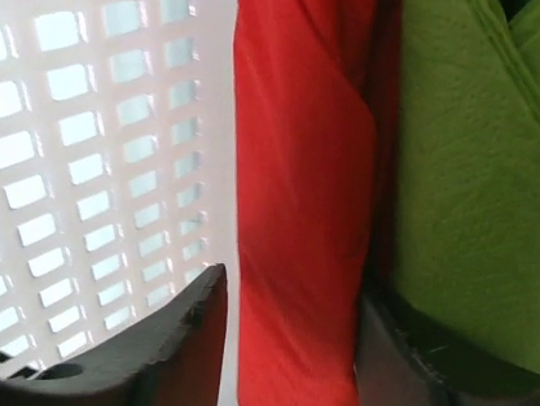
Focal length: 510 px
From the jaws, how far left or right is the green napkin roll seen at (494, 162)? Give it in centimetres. right: 3.5
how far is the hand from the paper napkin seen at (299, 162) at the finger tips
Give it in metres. 0.056
